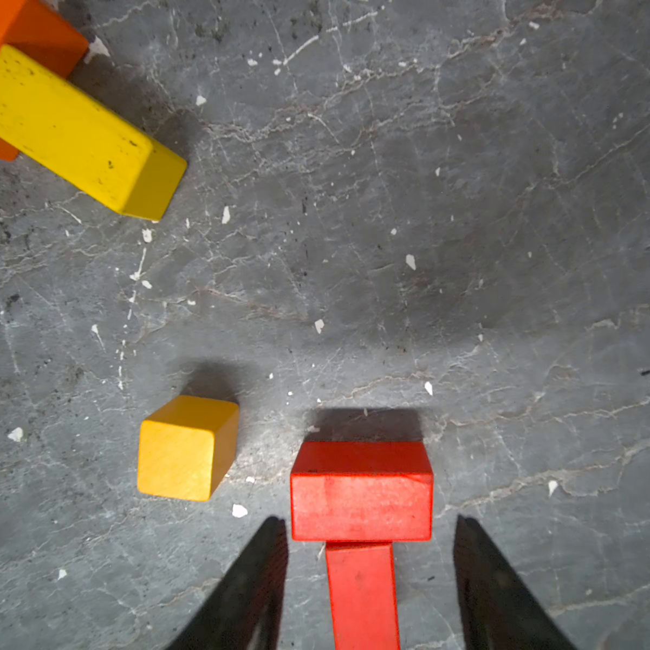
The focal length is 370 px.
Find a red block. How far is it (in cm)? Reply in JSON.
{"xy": [359, 486], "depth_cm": 15.2}
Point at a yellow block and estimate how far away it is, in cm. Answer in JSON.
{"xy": [31, 109], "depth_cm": 12.8}
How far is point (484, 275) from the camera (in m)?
0.168
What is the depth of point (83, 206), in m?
0.161
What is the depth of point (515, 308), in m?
0.170
